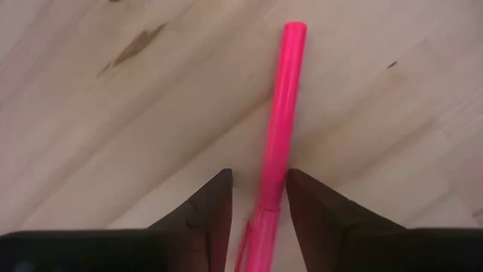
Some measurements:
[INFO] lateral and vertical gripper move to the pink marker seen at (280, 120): right: 0.2 inches; up: 1.1 inches
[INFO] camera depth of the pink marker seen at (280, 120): 3.9 inches
